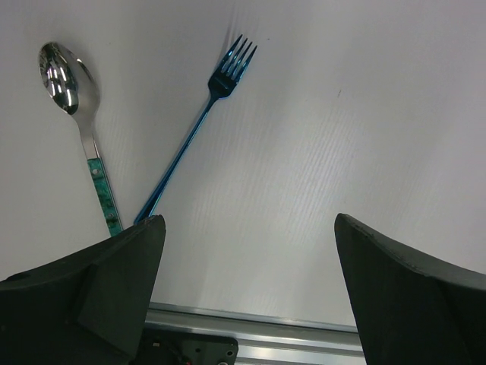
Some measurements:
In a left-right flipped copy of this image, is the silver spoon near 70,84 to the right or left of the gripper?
Right

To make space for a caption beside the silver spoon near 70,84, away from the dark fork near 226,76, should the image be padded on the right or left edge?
Left

